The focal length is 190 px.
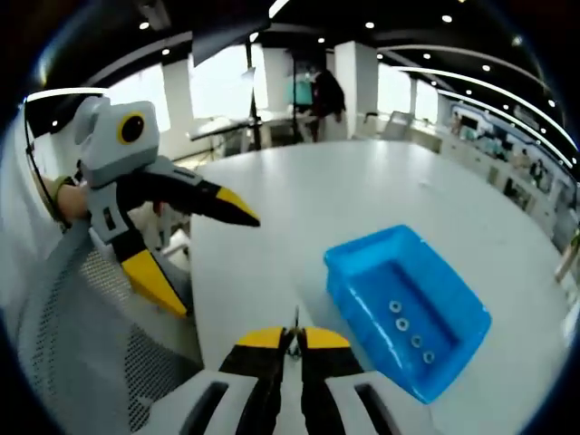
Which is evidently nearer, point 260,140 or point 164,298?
point 164,298

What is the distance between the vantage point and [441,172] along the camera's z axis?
21.30 inches

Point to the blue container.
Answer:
(426,381)

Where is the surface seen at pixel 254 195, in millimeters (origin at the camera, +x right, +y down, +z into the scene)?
(-79, -78, 393)

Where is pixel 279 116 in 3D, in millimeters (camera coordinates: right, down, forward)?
(-151, -1404, 2027)

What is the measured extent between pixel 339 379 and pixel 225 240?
26.3 cm

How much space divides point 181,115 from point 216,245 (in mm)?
4187

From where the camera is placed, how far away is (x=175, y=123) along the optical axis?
298.8cm

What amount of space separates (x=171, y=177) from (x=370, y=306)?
0.235 metres

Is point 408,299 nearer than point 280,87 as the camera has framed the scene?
Yes

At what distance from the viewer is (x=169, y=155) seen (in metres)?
3.338

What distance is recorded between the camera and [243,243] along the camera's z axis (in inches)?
10.90

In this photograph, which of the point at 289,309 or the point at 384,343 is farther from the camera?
the point at 289,309

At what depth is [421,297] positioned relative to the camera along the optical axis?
18.1 centimetres

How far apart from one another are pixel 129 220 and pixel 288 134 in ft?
9.326

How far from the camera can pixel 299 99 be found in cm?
157.7

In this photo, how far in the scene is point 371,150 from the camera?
0.678 metres

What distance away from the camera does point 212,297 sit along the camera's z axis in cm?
20.3
